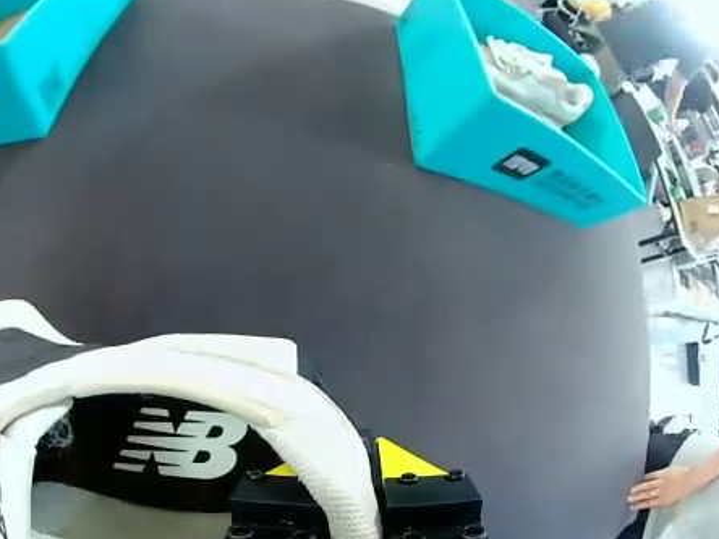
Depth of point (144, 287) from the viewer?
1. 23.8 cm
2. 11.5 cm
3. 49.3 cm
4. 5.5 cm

1

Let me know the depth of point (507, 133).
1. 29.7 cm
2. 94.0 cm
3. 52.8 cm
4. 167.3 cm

1

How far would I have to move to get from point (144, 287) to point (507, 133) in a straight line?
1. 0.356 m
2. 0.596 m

1

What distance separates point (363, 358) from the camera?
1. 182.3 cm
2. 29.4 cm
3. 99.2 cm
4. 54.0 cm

2

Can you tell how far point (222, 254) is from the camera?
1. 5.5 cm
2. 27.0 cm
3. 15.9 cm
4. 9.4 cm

2

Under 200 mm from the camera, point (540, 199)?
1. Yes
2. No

2

